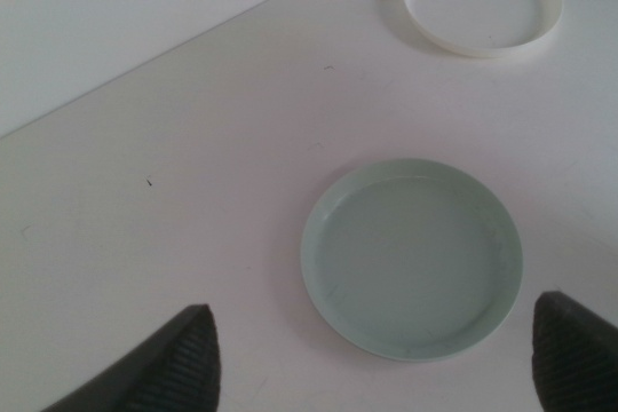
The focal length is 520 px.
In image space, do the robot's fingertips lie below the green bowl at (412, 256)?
Yes.

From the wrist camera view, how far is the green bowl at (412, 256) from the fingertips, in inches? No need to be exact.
~14 inches.

